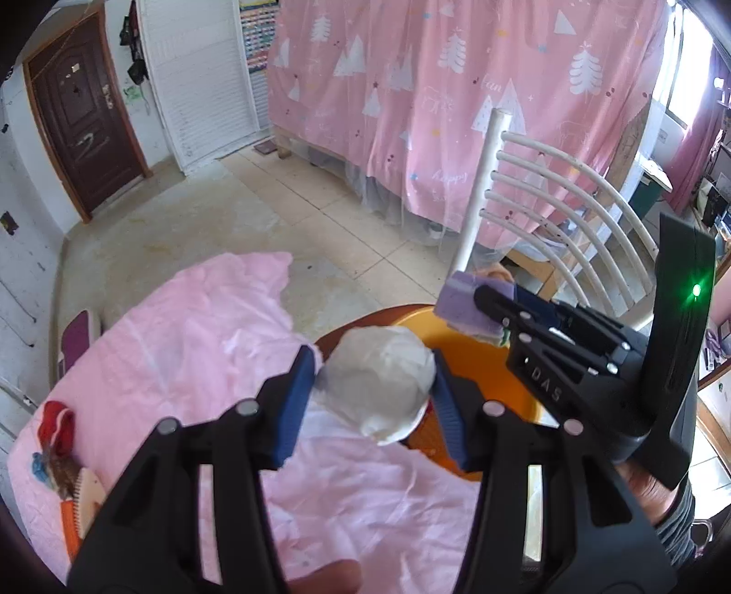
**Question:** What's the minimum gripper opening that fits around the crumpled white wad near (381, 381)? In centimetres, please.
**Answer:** 4.2 centimetres.

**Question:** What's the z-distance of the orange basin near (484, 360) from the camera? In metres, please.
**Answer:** 0.365 metres.

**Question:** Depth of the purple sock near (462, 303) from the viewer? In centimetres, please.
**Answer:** 18.9 centimetres.

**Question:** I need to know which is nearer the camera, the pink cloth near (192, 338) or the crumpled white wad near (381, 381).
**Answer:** The crumpled white wad.

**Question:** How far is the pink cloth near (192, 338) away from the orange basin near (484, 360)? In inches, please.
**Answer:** 14.1 inches.

